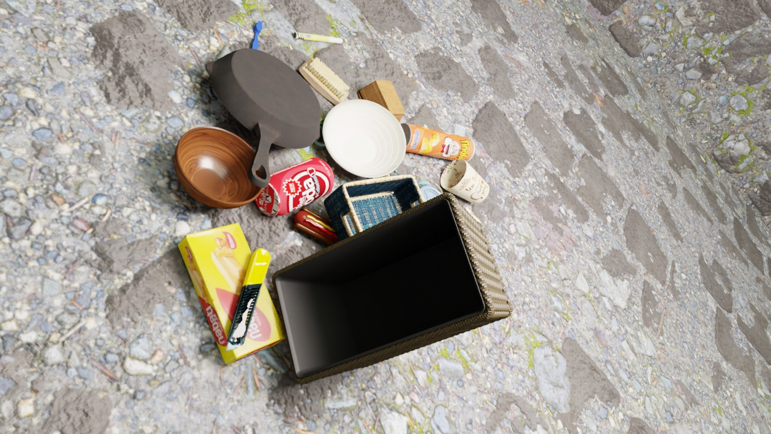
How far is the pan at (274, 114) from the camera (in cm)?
98.5
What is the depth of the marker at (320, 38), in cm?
125.6
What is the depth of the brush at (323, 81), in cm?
118.8
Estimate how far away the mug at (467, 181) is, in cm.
132.3
